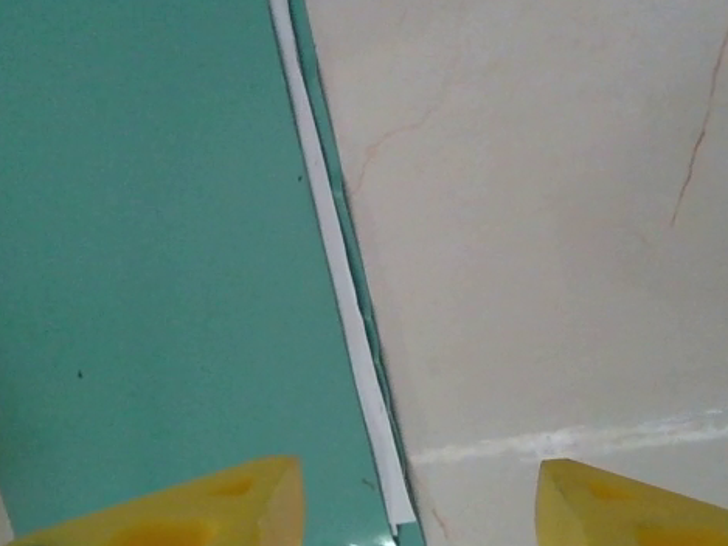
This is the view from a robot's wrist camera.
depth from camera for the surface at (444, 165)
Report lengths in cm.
Roughly 20.1 centimetres.
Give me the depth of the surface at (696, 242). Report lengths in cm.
Roughly 17.1 centimetres.
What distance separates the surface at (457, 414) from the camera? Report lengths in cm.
Roughly 22.1 centimetres.
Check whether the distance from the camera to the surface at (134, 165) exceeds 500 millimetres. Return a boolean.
False
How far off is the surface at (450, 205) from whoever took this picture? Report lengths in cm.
Roughly 20.4 centimetres.
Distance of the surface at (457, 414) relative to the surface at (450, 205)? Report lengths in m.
Roughly 0.077 metres.
